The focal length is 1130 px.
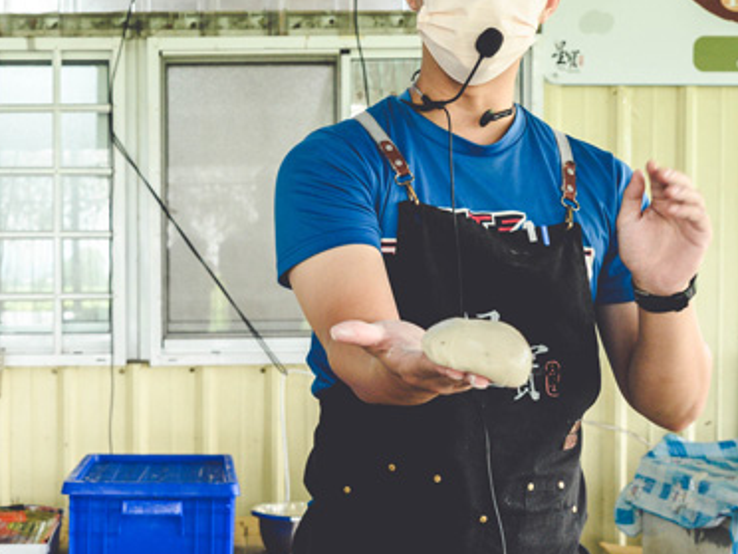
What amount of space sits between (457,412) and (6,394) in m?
2.07

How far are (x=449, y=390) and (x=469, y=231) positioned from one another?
34 centimetres

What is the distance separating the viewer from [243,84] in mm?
3381

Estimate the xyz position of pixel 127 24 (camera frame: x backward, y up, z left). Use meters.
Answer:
(-3.33, 0.71, 0.69)

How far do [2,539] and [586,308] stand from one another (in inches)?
68.5

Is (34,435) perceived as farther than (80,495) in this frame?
Yes

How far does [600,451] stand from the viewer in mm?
3366

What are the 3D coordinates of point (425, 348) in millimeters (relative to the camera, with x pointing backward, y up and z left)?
(-1276, -82, -63)

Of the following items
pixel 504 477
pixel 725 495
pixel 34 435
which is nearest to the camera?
pixel 504 477

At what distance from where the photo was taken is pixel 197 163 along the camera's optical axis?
335 centimetres

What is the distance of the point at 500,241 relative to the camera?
5.31 ft

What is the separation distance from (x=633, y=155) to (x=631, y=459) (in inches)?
35.2

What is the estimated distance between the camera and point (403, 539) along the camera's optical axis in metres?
1.56

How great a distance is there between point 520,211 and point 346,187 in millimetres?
262

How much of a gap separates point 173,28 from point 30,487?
1.39 meters

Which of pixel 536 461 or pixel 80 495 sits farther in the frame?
pixel 80 495

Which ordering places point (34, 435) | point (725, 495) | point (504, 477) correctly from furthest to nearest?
point (34, 435)
point (725, 495)
point (504, 477)

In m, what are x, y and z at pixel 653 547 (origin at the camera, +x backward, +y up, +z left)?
(-3.00, -0.73, -0.76)

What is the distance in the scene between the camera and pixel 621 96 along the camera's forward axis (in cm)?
340

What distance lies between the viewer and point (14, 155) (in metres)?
3.34

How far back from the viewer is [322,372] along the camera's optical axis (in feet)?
5.54

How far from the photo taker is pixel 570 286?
164 centimetres

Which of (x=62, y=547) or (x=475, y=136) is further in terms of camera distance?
(x=62, y=547)
